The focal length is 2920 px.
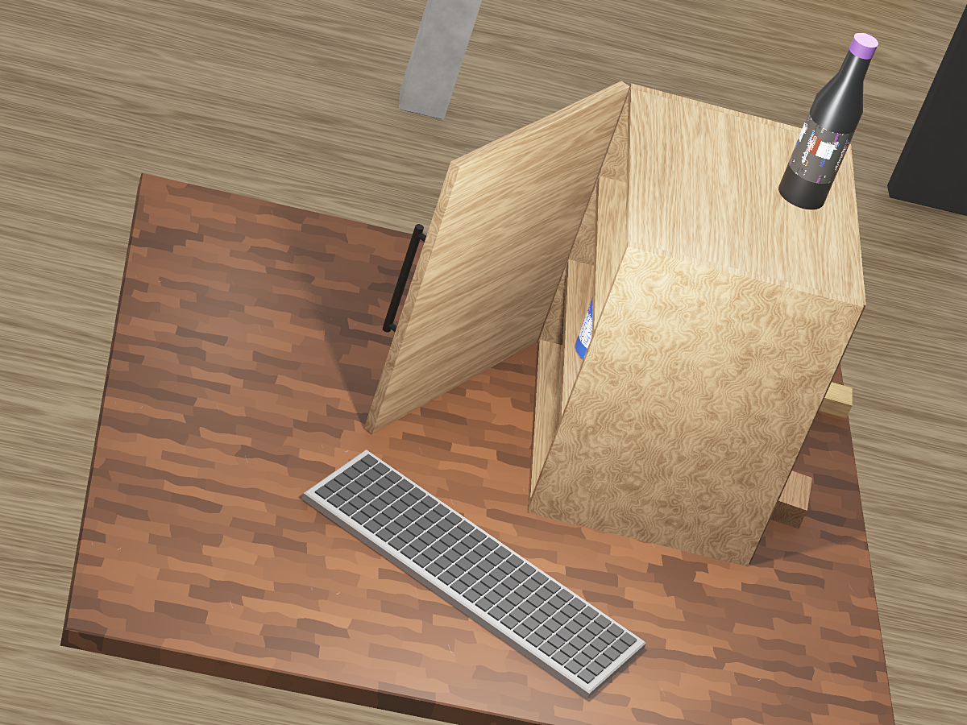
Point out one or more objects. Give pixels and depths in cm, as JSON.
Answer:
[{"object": "bottle", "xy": [828, 130], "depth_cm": 349.8}]

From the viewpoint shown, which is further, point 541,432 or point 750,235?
point 541,432

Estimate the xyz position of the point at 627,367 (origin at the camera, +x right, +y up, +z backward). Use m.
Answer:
(0.173, -0.006, -3.507)

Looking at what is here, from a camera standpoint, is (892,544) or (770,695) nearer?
(770,695)

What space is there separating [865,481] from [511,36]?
1427mm

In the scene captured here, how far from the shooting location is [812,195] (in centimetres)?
355.6

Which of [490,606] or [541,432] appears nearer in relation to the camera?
[490,606]

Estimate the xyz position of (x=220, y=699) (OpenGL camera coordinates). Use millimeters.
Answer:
(-405, -519, -4495)

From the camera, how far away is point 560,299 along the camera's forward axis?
388.0 cm

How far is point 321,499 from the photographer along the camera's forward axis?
139.50 inches

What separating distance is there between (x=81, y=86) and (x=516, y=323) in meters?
2.069

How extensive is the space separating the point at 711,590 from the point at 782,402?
270 mm

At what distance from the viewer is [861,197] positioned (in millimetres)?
6139

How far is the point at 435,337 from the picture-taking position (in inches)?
144.22

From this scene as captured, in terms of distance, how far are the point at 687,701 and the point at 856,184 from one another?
9.421ft

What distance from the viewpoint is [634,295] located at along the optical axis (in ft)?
11.291

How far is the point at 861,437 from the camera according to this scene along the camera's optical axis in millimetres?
5480

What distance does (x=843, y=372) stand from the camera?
5626mm
